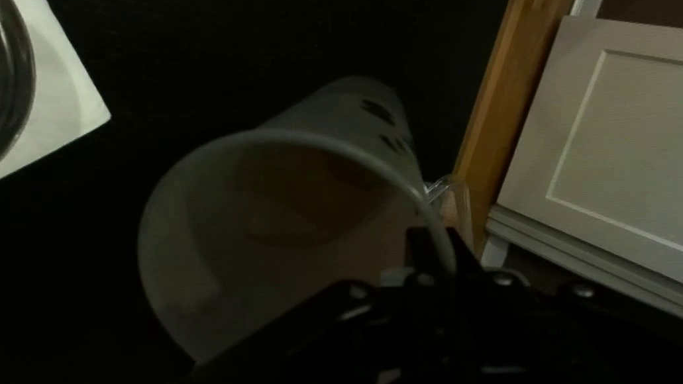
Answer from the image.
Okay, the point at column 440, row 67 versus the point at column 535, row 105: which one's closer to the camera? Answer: point at column 440, row 67
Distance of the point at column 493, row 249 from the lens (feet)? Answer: 7.1
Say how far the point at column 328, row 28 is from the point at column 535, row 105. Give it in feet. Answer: 5.7
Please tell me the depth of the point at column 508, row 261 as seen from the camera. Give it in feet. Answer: 6.9
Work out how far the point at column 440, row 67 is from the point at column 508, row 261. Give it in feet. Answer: 5.9
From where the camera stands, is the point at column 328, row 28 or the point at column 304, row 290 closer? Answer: point at column 304, row 290
